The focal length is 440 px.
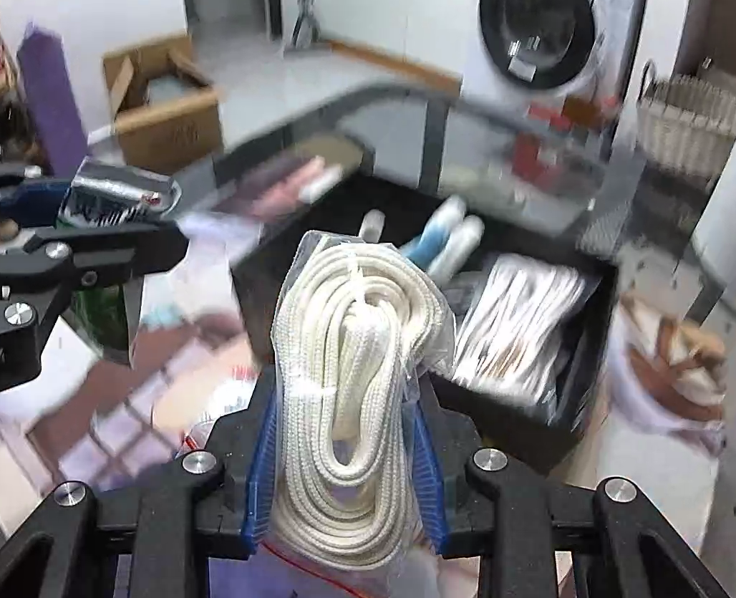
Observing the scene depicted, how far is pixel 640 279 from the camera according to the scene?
1.069ft

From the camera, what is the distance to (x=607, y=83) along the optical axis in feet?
3.486

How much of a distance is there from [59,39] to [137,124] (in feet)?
1.135

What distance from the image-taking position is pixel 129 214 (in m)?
0.123

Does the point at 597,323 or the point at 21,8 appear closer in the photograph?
the point at 597,323

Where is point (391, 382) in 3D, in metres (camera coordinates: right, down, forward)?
(0.005, 0.019, 0.100)

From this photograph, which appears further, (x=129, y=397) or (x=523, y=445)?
(x=129, y=397)

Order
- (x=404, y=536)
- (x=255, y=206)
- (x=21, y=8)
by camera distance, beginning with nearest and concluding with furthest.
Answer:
(x=404, y=536), (x=255, y=206), (x=21, y=8)

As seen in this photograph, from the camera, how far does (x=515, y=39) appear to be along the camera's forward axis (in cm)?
123.0

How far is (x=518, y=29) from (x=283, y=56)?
132.7cm

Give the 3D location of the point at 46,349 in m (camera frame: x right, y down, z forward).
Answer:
(-0.220, 0.038, 0.242)

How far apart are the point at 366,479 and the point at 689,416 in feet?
0.809

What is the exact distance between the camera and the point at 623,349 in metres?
0.260

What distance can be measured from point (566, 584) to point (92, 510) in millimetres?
198

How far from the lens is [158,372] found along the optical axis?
0.240 metres

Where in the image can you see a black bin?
(566,407)

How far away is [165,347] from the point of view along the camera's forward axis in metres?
0.253

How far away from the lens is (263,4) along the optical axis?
1986 mm
